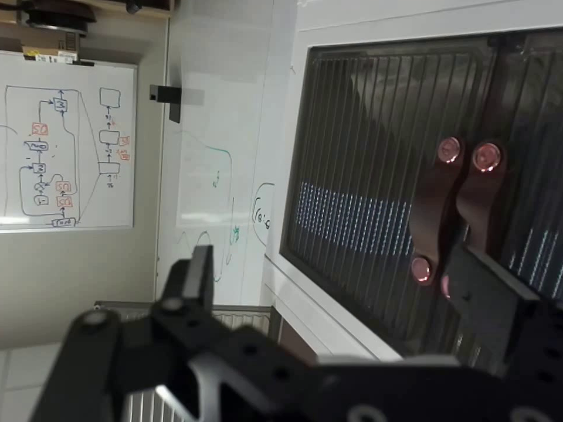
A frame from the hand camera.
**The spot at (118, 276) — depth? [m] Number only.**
2.688

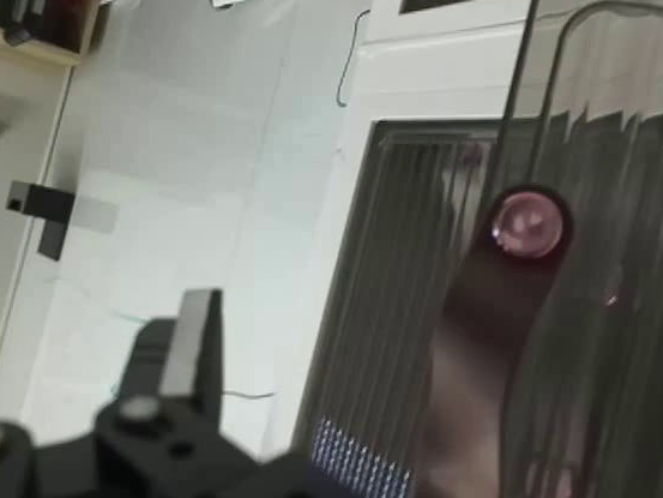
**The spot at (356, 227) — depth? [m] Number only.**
0.481

